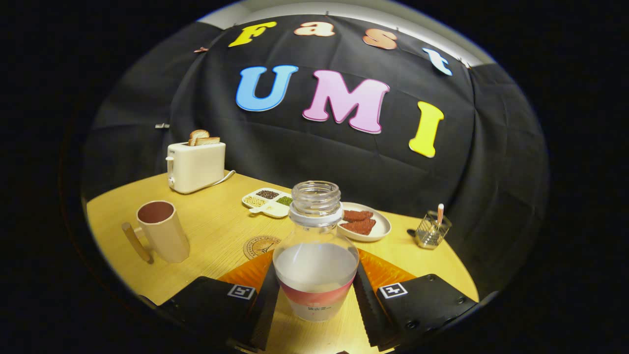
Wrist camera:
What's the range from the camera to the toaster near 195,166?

~37.5 cm

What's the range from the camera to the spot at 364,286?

~7.6 cm

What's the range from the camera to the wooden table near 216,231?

~27.1 cm

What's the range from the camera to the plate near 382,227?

~42.0 cm

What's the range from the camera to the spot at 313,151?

~65.2 cm

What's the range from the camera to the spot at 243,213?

~37.9 cm

